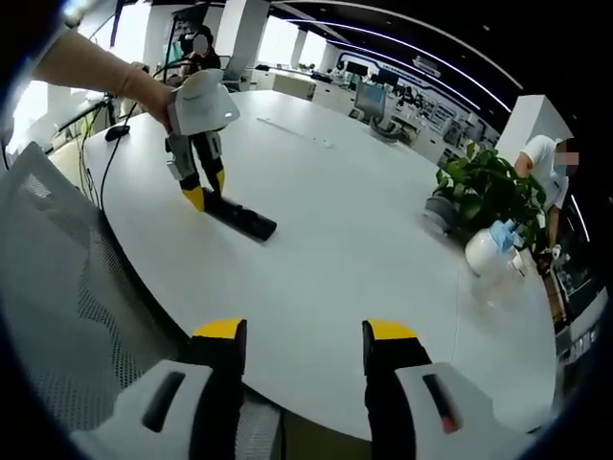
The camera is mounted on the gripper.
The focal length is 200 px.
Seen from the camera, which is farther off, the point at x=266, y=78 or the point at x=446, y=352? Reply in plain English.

Probably the point at x=266, y=78.

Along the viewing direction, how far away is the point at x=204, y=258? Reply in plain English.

24 cm, roughly.

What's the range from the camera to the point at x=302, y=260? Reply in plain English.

I'd estimate 28 cm.

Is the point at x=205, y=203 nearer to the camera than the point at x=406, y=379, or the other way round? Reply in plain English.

The point at x=406, y=379 is closest.

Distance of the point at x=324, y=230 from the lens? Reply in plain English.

Somewhere near 33 cm.

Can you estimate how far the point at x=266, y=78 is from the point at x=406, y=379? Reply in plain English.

approx 387 cm

